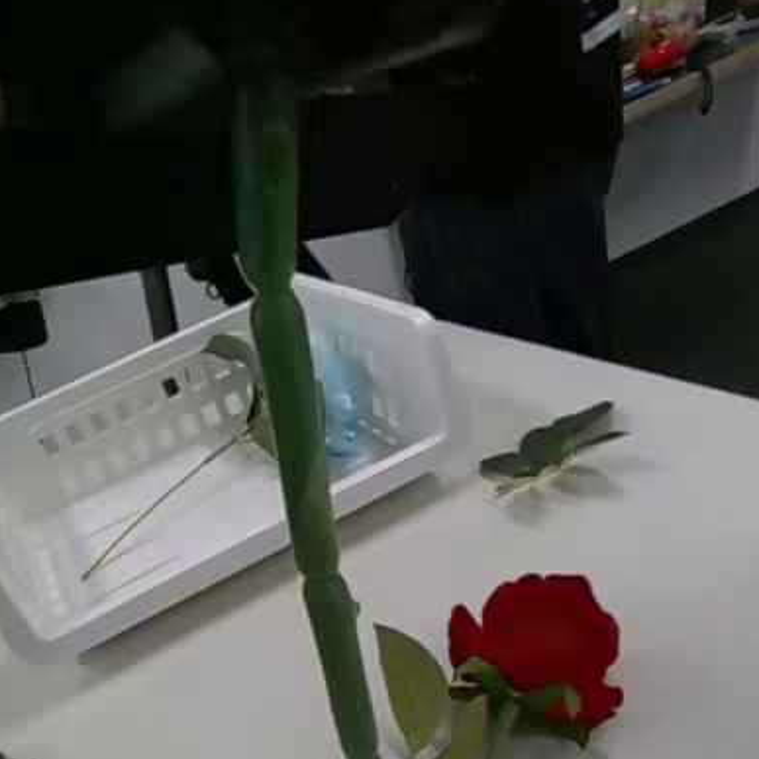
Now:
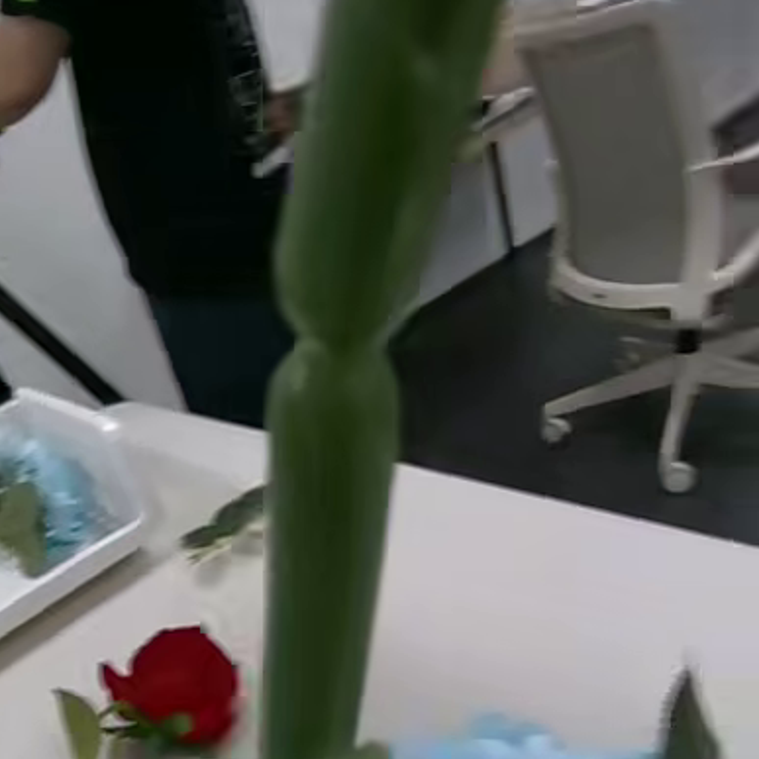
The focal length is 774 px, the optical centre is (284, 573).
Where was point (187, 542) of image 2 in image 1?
[486, 469]
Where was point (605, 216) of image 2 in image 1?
out of view
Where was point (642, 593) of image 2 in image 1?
out of view
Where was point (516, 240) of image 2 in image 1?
out of view
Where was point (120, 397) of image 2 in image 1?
hidden
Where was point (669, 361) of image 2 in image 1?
out of view
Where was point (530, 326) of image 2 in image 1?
out of view
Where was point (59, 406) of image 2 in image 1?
[349, 294]
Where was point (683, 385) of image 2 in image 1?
out of view
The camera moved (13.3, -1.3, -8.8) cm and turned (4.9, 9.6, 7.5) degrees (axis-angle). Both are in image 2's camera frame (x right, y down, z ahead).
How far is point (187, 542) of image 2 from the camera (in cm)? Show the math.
In image 1: (486, 469)
Lens distortion: small
With the camera's turn undone = (486, 469) rotated by (-4.9, -9.6, -7.5) degrees = (341, 521)
Shift in x = 341 - 187 = 154 px
Pixels from centre = 341 - 284 = 57 px
Depth = (focal length * move right - pixels from centre * move ahead) / shift = (774 * 13.3 - 57 * (-8.8)) / 154 = (10294.2 - (-501.6)) / 154 = 10795.8 / 154 = 70.1 cm
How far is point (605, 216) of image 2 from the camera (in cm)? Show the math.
In image 1: out of view, so can't triangulate
Estimated depth ~ 169.1 cm
